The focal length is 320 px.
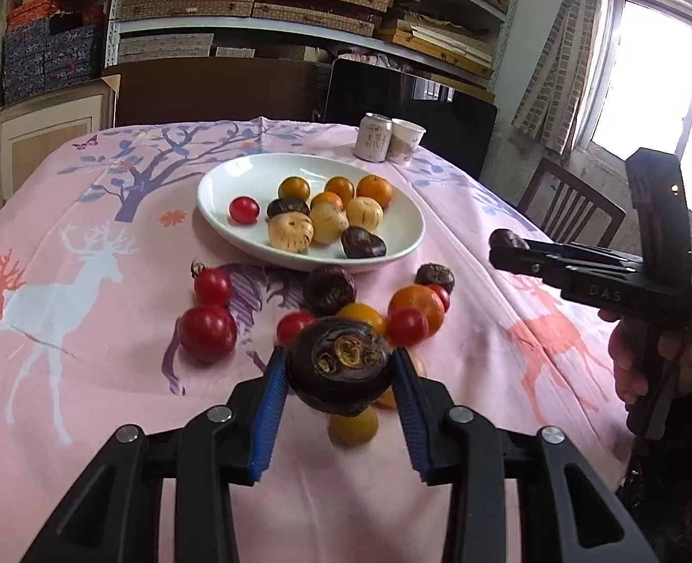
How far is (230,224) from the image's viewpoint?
303 millimetres

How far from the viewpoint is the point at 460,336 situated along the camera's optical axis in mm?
265

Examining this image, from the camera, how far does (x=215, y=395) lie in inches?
7.00

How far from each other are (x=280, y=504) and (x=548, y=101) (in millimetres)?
1763

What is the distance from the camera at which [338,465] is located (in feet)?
0.528

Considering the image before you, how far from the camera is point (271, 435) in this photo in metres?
0.085

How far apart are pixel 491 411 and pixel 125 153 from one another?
0.624 meters

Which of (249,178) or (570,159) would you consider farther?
(570,159)

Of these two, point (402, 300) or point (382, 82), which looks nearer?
point (402, 300)

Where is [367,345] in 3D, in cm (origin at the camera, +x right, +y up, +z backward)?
(0.8, -2.4, -11.6)

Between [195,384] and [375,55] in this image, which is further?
[375,55]

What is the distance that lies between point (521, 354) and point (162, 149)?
604mm

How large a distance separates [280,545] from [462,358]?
0.197 meters

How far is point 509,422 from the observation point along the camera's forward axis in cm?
19.7

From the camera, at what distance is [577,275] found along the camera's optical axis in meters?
0.144

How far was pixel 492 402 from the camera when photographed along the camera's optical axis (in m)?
0.211

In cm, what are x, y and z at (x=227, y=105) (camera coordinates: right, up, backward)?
(-46.7, 70.0, -104.8)

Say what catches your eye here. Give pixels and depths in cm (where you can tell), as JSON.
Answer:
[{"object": "dark brown water chestnut", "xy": [341, 371]}, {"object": "white oval plate", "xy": [395, 243]}, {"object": "chair", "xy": [569, 207], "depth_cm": 83.1}]
